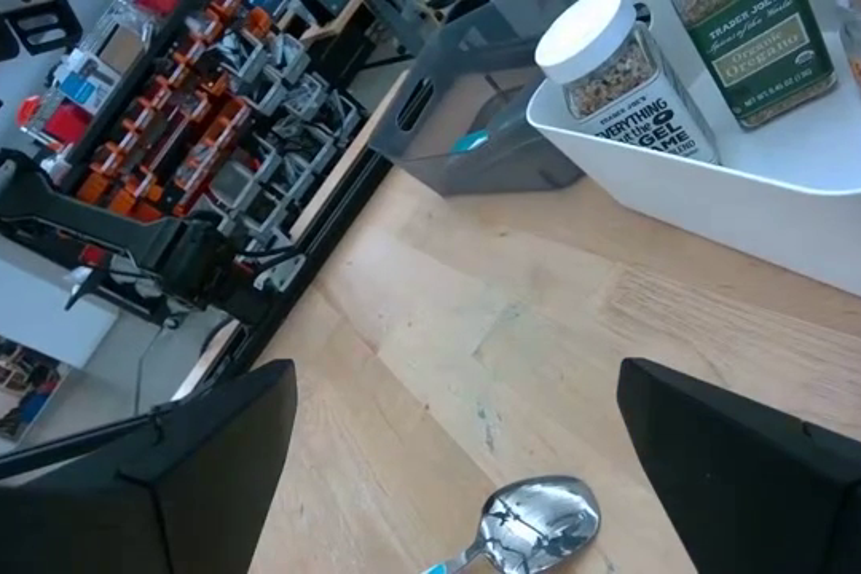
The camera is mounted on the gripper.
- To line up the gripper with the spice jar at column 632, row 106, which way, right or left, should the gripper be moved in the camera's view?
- right
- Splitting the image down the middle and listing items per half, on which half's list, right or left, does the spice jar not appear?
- left
